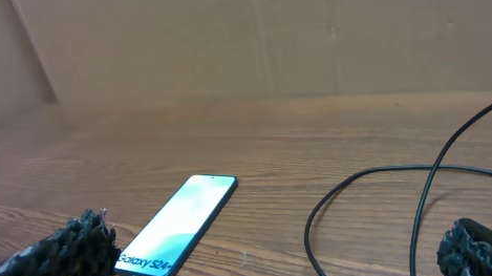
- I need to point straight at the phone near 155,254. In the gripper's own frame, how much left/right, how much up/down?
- left by 135 millimeters, down by 208 millimeters
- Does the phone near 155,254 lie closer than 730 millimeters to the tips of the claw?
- yes
